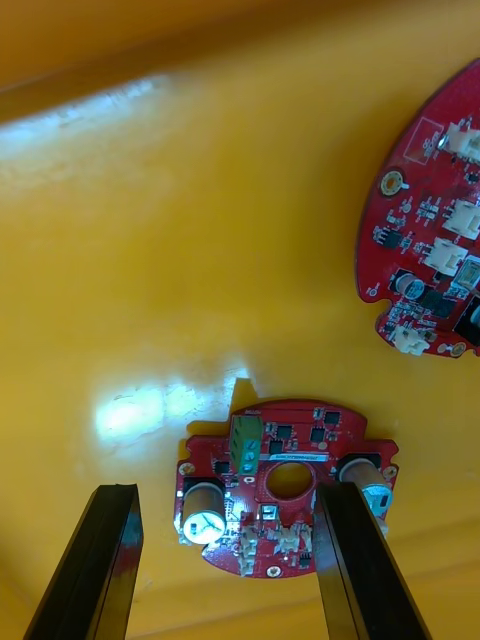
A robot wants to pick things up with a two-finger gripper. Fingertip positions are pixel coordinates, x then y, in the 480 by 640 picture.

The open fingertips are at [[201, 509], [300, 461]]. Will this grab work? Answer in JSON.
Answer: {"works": false, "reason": "finger_hits_object"}

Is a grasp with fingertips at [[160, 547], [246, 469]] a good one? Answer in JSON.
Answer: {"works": true}

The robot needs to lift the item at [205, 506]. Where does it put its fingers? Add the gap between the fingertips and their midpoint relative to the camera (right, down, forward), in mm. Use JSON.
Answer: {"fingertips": [[149, 518], [252, 504]], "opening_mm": 40, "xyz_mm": [-11, 79, 153]}

